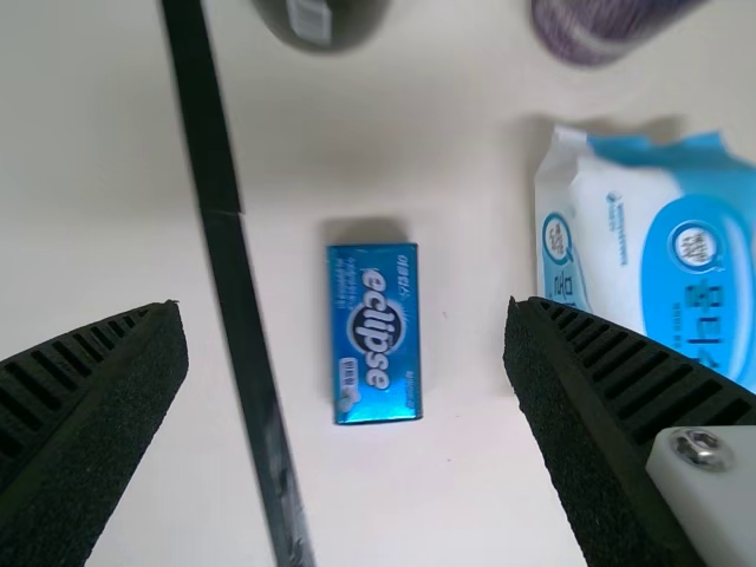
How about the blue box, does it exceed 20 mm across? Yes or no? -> yes
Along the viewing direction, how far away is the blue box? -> 190 mm
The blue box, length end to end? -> 72 mm
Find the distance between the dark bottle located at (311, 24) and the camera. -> 180 mm
